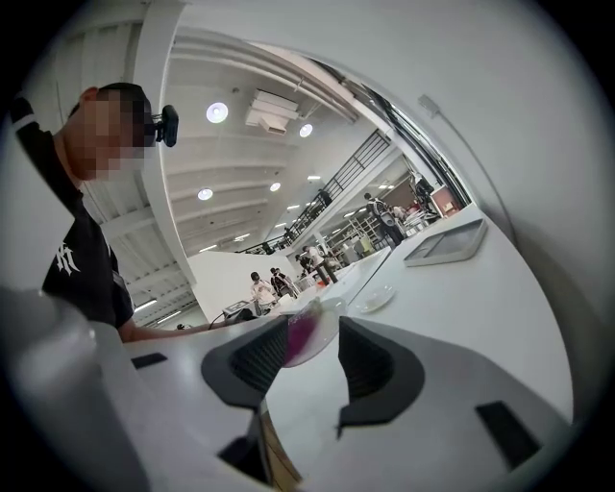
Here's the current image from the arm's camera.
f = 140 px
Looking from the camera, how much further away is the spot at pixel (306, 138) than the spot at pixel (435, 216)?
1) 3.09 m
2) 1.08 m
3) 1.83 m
3
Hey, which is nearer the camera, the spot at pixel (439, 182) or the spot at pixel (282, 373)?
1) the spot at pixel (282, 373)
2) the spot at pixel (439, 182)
1
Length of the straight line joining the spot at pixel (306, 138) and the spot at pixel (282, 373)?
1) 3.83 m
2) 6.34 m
2
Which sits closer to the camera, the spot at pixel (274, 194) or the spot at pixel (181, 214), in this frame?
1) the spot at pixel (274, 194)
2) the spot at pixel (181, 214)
2
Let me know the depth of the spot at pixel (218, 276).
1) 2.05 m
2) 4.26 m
2
